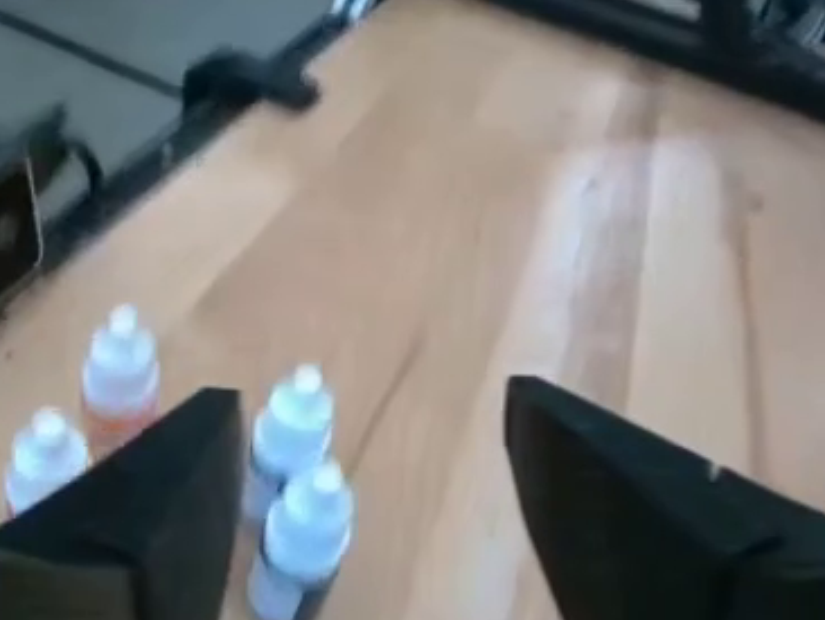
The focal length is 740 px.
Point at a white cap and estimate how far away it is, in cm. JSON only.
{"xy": [50, 452], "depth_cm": 13.9}
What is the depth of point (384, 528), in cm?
19.1
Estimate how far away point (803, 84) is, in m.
0.468
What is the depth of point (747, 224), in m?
0.350
